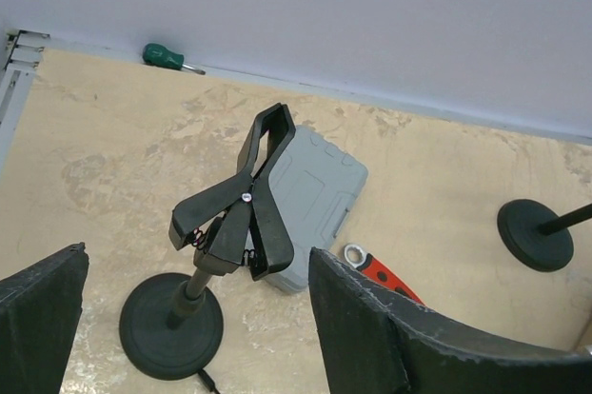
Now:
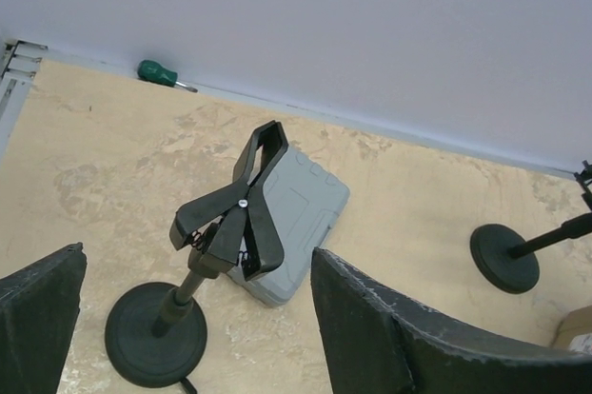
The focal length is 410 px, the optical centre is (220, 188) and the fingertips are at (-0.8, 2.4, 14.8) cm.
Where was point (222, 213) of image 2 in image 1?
[224, 209]
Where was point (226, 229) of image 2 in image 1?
[228, 227]
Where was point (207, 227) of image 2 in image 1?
[211, 224]
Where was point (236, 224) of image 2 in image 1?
[240, 220]
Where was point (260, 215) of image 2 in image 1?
[265, 209]
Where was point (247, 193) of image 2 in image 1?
[251, 186]
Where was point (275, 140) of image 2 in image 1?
[281, 125]
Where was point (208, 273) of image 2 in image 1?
[214, 272]
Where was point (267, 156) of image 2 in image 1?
[274, 142]
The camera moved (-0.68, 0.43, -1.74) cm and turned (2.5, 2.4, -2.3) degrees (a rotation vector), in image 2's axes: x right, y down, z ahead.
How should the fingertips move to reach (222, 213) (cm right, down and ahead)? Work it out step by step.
Match in image 1: (224, 209)
Lens distortion: small
With the camera's turn undone = (224, 209) rotated by (-2.5, -2.4, 2.3) degrees = (206, 227)
Parallax in x = 206 - 222 = -16 px
Pixels from centre = 206 - 220 = -14 px
Depth = (focal length * move right - pixels from centre * move ahead) / parallax = (410 * (-0.68) - (-14) * (-1.74)) / (-16) = (-278.8 - 24.36) / (-16) = -303.16 / (-16) = 18.9 cm
Right of the camera = (x - centre x) * depth / focal length = (222 - 220) * 18.9 / 410 = 0.1 cm
Down from the camera = (y - centre y) * depth / focal length = (213 - 188) * 18.9 / 410 = 1.2 cm
Offset = (right, down, depth) - fingertips = (0.1, 1.2, 18.9) - (-0.8, 2.4, 14.8) = (0.9, -1.2, 4.1) cm
Would the fingertips close on that exact spot? no
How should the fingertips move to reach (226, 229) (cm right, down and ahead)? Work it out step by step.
Match in image 1: (228, 227)
Lens distortion: small
With the camera's turn undone = (228, 227) rotated by (-2.5, -2.4, 2.3) degrees = (209, 245)
Parallax in x = 209 - 226 = -17 px
Pixels from centre = 209 - 220 = -11 px
Depth = (focal length * move right - pixels from centre * move ahead) / parallax = (410 * (-0.68) - (-11) * (-1.74)) / (-17) = (-278.8 - 19.14) / (-17) = -297.94 / (-17) = 17.5 cm
Right of the camera = (x - centre x) * depth / focal length = (226 - 220) * 17.5 / 410 = 0.3 cm
Down from the camera = (y - centre y) * depth / focal length = (229 - 188) * 17.5 / 410 = 1.8 cm
Offset = (right, down, depth) - fingertips = (0.3, 1.8, 17.5) - (-0.8, 2.4, 14.8) = (1.1, -0.6, 2.7) cm
Would the fingertips close on that exact spot? no
